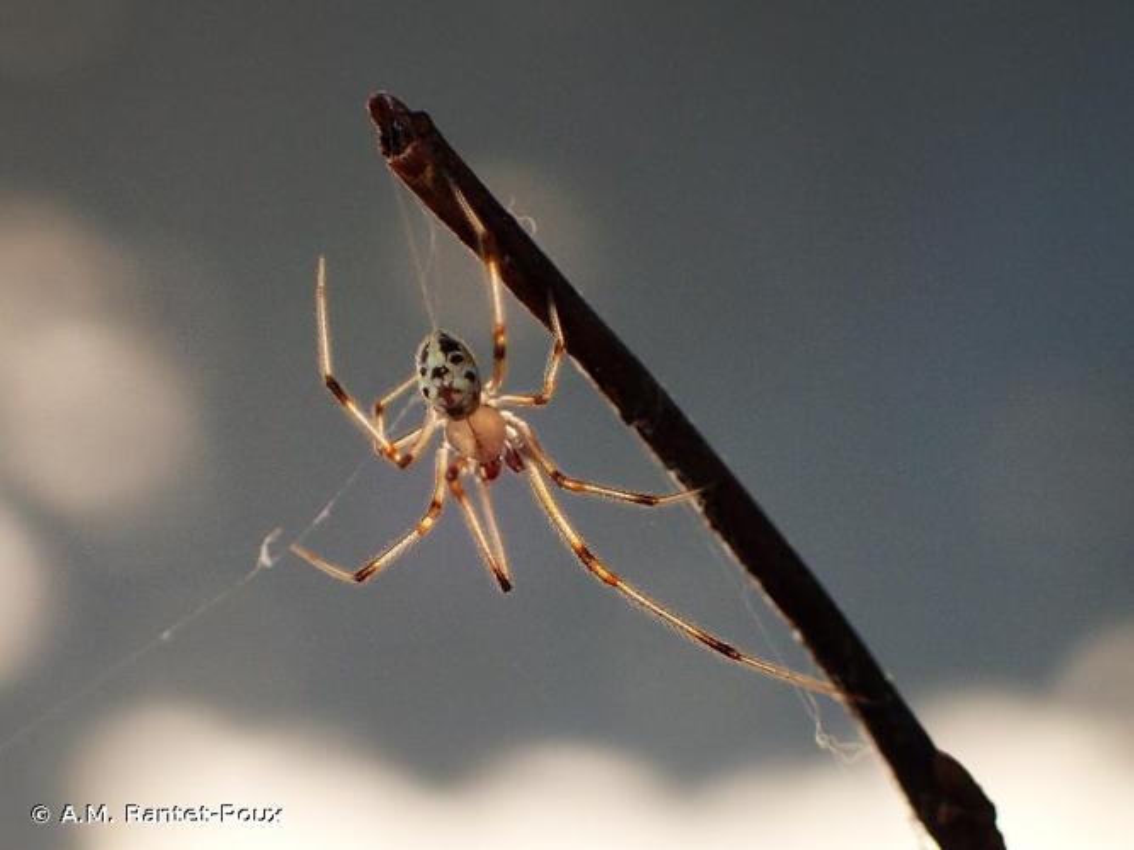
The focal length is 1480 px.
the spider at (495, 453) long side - 1.3 cm.
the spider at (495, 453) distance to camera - 3.0 cm.
